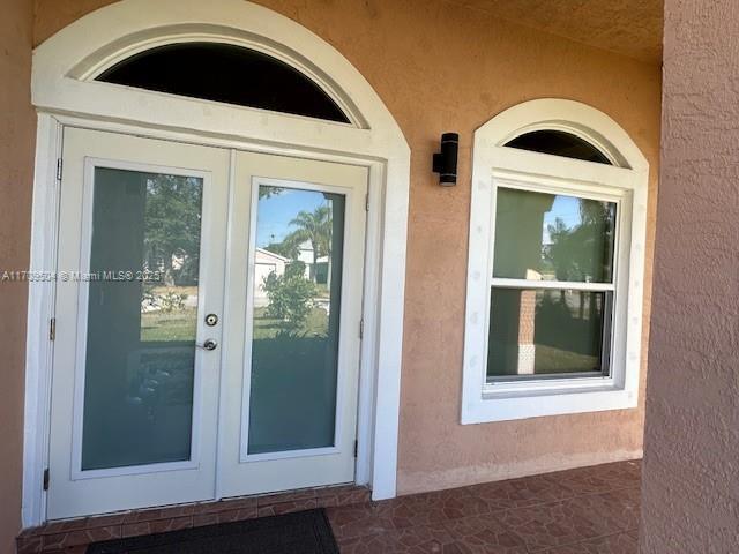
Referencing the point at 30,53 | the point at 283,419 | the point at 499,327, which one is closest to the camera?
the point at 30,53

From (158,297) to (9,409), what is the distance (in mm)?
853

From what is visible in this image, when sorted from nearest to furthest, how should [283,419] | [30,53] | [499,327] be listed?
[30,53] < [283,419] < [499,327]

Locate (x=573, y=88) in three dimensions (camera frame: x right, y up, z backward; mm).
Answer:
(1593, 1476, -3455)

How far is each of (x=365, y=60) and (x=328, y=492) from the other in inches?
111

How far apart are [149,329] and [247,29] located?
6.03ft

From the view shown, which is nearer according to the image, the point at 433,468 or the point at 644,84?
the point at 433,468

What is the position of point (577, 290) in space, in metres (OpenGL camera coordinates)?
(1.74, -0.11, -3.70)

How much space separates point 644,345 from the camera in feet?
12.6

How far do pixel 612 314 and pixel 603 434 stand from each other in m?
1.01

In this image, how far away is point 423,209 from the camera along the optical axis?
9.83ft

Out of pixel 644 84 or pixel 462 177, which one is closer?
pixel 462 177

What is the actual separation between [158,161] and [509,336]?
272 cm

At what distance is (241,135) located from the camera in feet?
8.52

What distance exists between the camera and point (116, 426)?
101 inches

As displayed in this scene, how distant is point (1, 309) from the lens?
2002 millimetres

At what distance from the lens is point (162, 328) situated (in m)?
2.60

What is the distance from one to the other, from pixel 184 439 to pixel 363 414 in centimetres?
112

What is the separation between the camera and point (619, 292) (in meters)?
3.77

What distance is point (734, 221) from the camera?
2.57 feet

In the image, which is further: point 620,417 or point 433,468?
point 620,417

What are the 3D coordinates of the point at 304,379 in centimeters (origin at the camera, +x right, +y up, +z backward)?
(-43, -67, -291)

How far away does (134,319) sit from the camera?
8.39 ft
